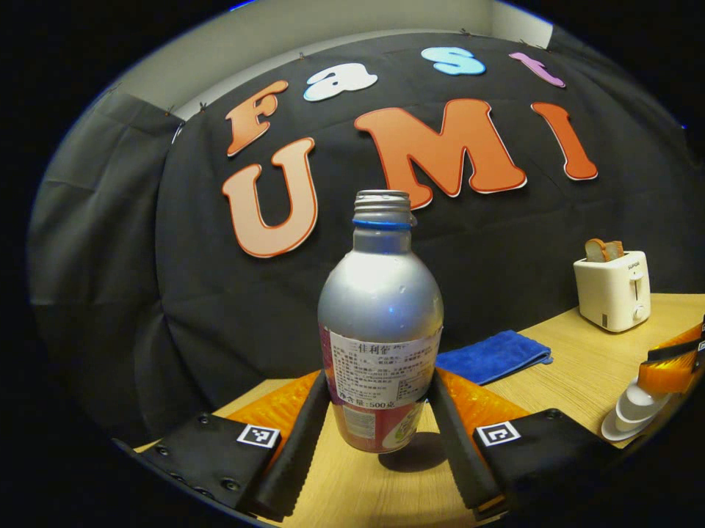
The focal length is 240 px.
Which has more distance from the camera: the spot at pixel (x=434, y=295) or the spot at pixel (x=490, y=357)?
The spot at pixel (x=490, y=357).
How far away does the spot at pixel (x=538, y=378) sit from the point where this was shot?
10.3 inches.
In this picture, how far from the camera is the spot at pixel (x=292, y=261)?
22.1 inches.
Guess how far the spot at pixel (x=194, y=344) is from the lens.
25.0 inches.
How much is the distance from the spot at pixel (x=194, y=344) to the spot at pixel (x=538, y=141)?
49.1 inches.
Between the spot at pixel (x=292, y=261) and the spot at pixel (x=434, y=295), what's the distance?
19.6 inches.
